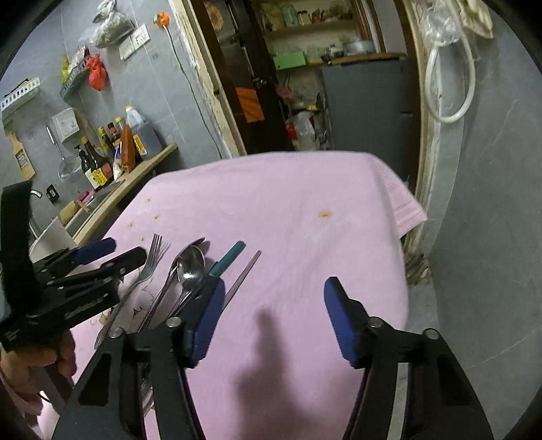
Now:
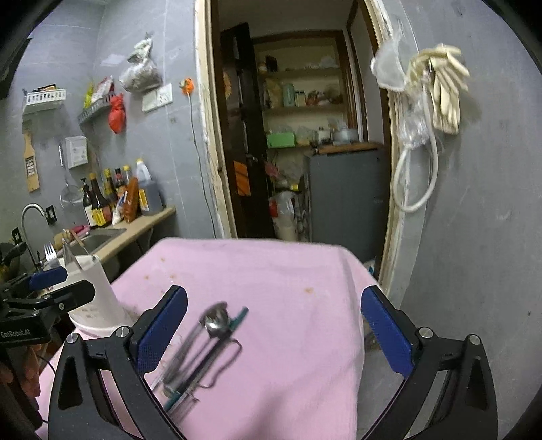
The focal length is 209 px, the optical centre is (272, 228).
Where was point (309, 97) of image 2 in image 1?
[314, 15]
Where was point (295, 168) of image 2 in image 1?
[311, 88]
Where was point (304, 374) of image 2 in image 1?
[310, 363]
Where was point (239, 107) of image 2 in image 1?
[235, 34]
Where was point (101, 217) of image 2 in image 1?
[101, 176]
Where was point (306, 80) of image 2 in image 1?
[307, 0]
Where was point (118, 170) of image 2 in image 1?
[110, 124]
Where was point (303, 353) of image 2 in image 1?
[311, 324]
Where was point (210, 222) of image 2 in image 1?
[216, 150]
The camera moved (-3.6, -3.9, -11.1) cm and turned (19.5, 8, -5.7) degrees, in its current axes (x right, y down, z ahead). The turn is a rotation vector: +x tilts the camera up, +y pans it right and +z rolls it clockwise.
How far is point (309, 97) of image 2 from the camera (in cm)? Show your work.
Match in image 1: (314, 15)
Lens distortion: too large to triangulate
Estimated depth: about 167.0 cm
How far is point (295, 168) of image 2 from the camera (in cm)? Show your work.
Match in image 1: (311, 88)
Lens distortion: too large to triangulate
Estimated depth: about 198.4 cm
